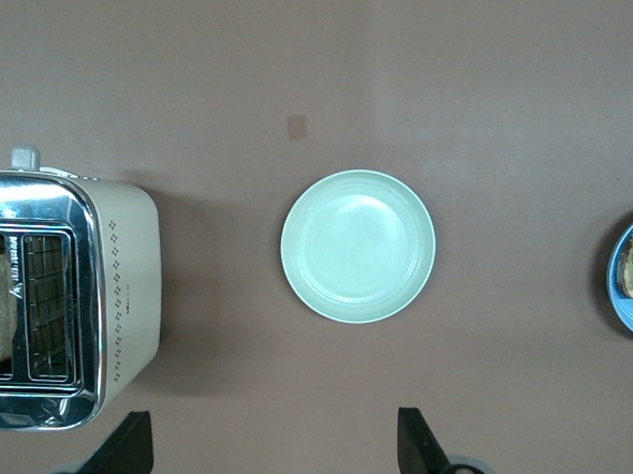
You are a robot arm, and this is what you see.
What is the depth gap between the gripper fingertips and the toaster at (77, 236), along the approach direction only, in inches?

8.5

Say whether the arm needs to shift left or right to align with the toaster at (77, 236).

left

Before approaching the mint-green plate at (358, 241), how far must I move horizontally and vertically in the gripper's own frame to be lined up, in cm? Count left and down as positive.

[-8.2, -5.5]

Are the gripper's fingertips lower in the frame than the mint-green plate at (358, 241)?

yes

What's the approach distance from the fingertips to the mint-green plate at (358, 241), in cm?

39.2

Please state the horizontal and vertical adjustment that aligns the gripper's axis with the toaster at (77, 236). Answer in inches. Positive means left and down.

[7.7, -2.6]

